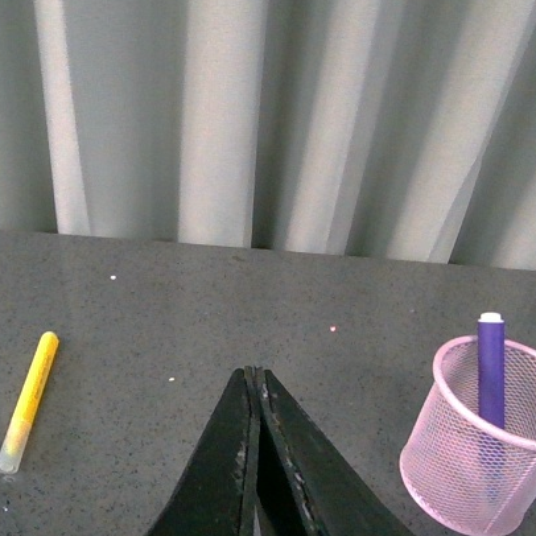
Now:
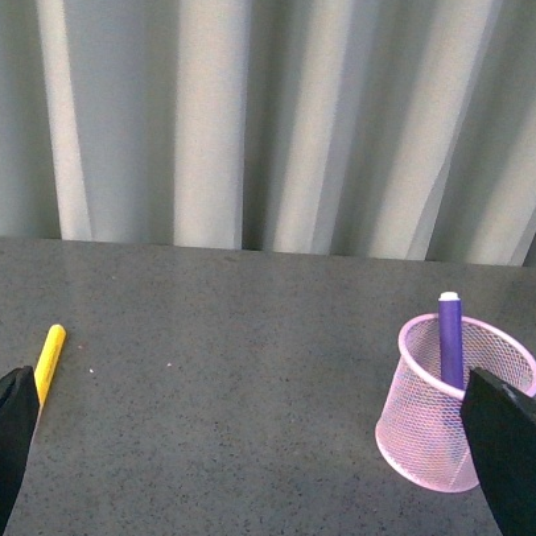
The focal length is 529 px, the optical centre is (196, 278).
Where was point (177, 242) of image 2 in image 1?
[182, 238]
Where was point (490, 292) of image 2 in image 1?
[520, 300]
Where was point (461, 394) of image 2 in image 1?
[504, 434]
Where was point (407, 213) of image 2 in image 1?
[431, 213]
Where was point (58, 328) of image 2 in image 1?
[50, 335]
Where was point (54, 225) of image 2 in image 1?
[50, 217]
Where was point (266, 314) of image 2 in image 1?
[277, 323]
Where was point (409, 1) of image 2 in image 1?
out of view
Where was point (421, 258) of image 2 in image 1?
[445, 260]
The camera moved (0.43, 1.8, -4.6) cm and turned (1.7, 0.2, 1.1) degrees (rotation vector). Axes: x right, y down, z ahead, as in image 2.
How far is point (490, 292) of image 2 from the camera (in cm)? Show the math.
In image 1: (520, 300)
Lens distortion: small
Corrected for the turn = (520, 300) rotated by (-1.7, -0.2, -1.1) degrees = (518, 309)
Parallax in x = 518 - 490 = 28 px
Pixels from centre = 518 - 196 = 322 px
Depth = (focal length * move right - pixels from centre * move ahead) / parallax = (529 * 0.43 - 322 * (-4.6)) / 28 = (227.47 - (-1481.2)) / 28 = 1708.67 / 28 = 61.0 cm
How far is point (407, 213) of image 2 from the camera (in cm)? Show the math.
In image 1: (431, 213)
Lens distortion: small
Corrected for the turn = (431, 213) rotated by (-1.7, -0.2, -1.1) degrees = (427, 225)
Parallax in x = 427 - 407 = 20 px
Pixels from centre = 427 - 196 = 231 px
Depth = (focal length * move right - pixels from centre * move ahead) / parallax = (529 * 0.43 - 231 * (-4.6)) / 20 = (227.47 - (-1062.6)) / 20 = 1290.07 / 20 = 64.5 cm
